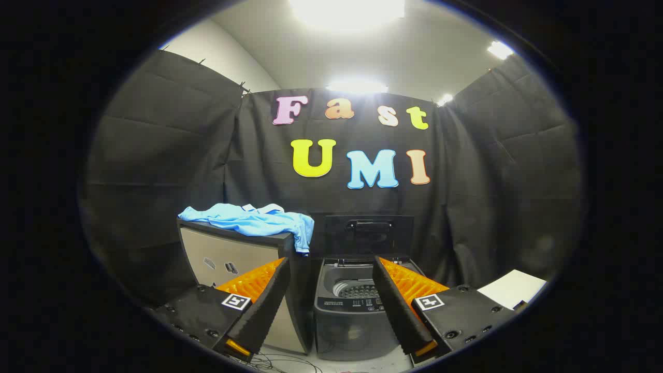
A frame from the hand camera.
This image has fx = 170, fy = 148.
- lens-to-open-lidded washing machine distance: 377 millimeters.
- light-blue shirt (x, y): column 254, row 221
